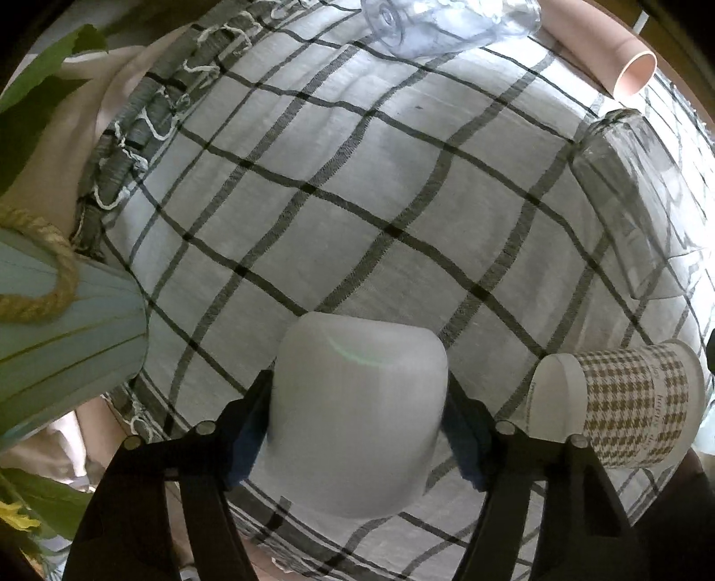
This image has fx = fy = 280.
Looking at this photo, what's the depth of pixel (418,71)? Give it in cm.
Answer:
approx. 12.9 centimetres
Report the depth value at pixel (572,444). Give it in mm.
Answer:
approx. 57 millimetres
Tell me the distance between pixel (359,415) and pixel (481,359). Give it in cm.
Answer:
approx. 7.5 centimetres
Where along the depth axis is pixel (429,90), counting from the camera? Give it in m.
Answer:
approx. 0.129 metres
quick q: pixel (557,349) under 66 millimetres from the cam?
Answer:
no
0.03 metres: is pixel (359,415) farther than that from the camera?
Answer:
yes
